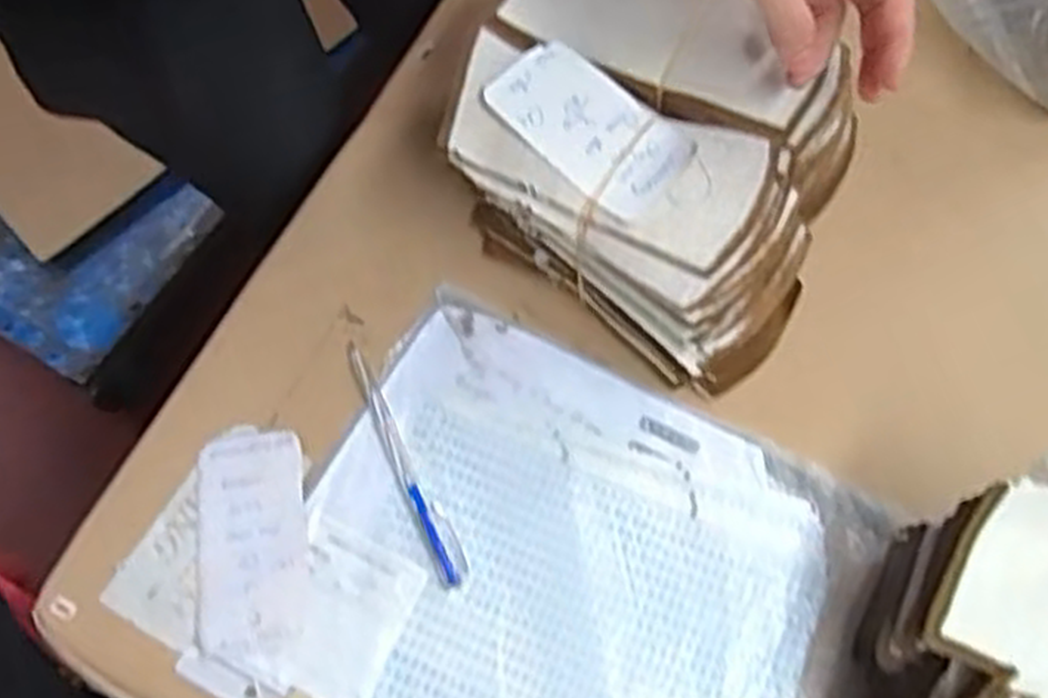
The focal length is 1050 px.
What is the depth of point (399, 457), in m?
0.514
